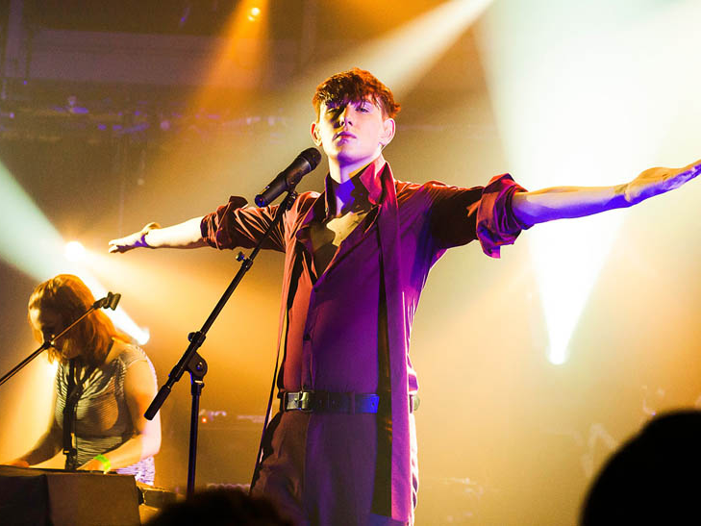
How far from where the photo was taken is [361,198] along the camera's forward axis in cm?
240

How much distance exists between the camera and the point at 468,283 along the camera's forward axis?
6.72 meters

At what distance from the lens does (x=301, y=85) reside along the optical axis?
6.53 meters

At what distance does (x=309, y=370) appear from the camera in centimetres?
213

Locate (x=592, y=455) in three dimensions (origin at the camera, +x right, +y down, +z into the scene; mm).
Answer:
(2207, 1752, 6226)

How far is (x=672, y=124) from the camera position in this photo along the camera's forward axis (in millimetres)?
5968

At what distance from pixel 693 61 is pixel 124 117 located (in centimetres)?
510

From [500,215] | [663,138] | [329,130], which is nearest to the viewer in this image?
[500,215]

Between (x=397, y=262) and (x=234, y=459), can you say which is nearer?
(x=397, y=262)

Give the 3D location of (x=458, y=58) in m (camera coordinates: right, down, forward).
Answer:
(1.03, -1.96, 6.52)

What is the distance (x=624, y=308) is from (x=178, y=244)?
487cm

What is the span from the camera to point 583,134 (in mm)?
6224

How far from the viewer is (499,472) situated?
6293mm

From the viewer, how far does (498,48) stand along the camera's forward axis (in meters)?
6.37

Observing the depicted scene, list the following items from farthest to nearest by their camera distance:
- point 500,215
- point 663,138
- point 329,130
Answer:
point 663,138 > point 329,130 > point 500,215

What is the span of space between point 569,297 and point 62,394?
15.0 ft

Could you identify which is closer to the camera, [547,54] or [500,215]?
[500,215]

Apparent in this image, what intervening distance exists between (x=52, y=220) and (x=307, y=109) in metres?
2.77

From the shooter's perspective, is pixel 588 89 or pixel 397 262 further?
pixel 588 89

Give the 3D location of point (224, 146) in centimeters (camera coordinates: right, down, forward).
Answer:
(-125, -115, 673)

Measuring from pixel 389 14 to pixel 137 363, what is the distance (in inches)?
158

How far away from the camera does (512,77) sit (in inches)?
252

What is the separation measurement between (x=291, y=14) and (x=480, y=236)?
5.39 m
